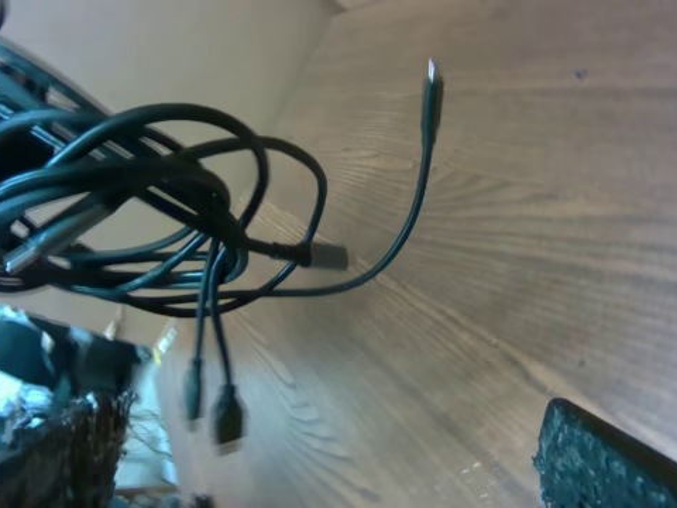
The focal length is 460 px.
Of the spot at [315, 281] and the spot at [522, 295], the more remote from the camera is the spot at [315, 281].
The image puts the spot at [612, 281] at a depth of 0.296 m.
The camera sees the spot at [573, 98] at a depth of 0.373 m.
Along the camera's viewing axis, the spot at [274, 347] is 0.597 m out.
Looking through the camera, the spot at [594, 349] is about 0.290 m away.
In this image, the depth of the spot at [195, 124] is roughly 0.843 m.
The estimated distance from the spot at [522, 295] to the spot at [594, 349] is 0.066 m.
